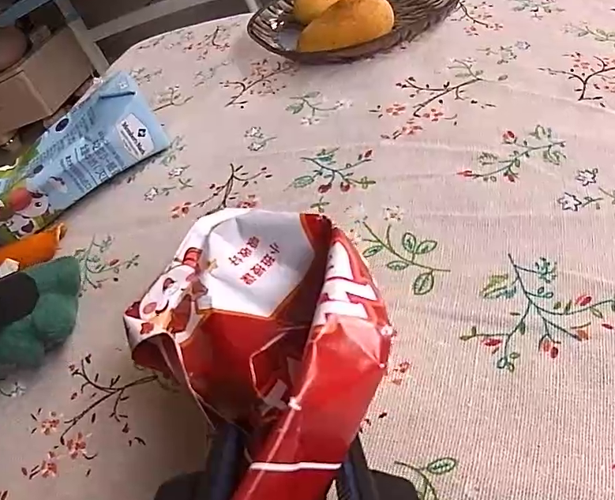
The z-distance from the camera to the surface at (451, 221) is 18 centimeters.
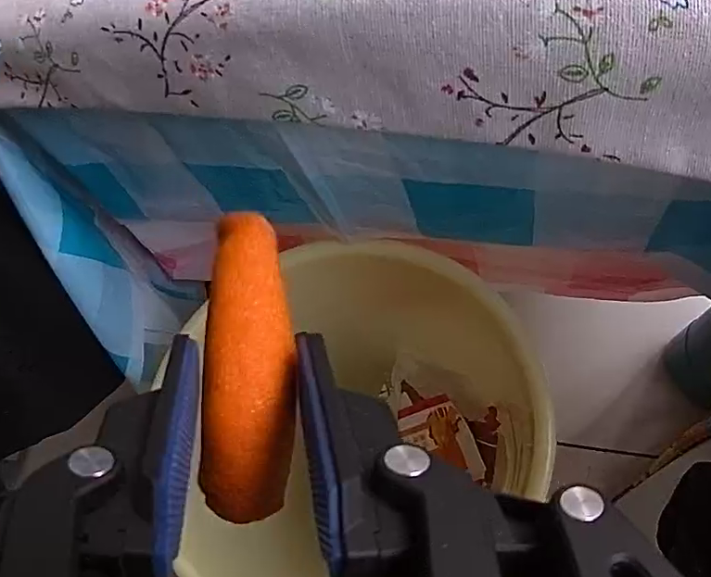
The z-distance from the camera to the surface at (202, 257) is 39 centimeters.
